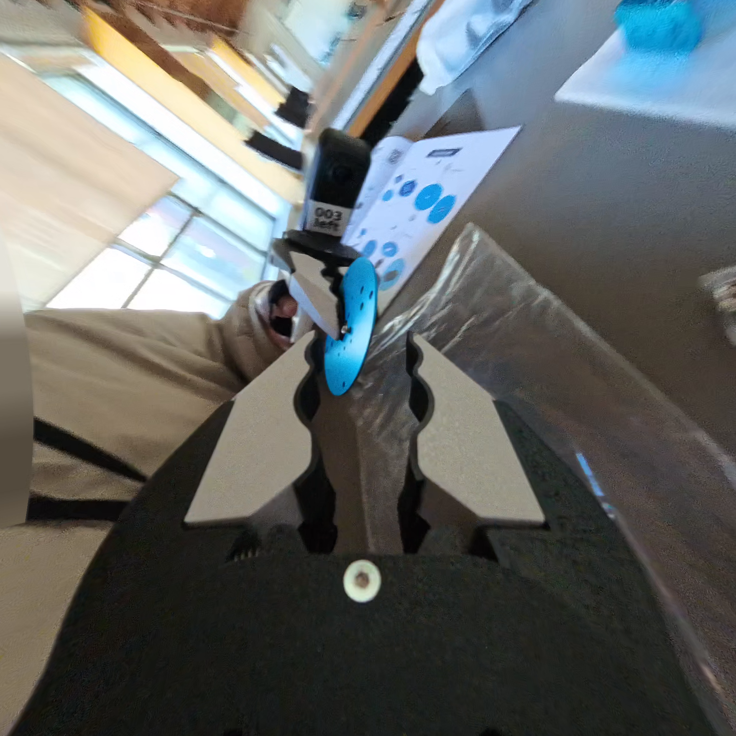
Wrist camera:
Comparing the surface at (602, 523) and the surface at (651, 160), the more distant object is the surface at (651, 160).
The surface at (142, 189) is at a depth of 2.62 m.
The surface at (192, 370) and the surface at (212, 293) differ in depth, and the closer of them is the surface at (192, 370).
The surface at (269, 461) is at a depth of 0.07 m.
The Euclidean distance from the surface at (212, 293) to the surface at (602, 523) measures 3.24 m.
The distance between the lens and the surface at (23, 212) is 1.83 m.
